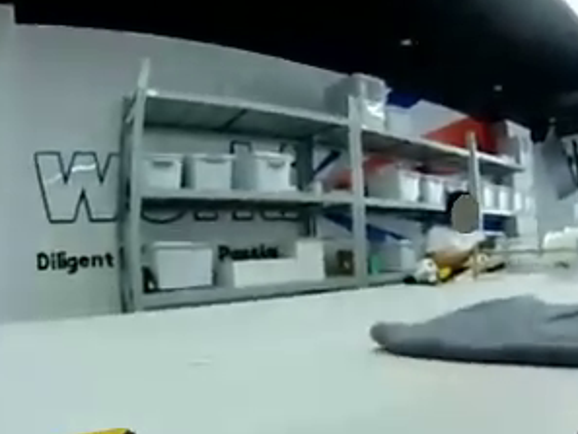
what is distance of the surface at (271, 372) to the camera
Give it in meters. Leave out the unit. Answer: 0.42
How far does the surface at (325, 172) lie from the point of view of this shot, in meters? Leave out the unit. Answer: 3.47
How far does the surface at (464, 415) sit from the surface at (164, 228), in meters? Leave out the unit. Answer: 2.67
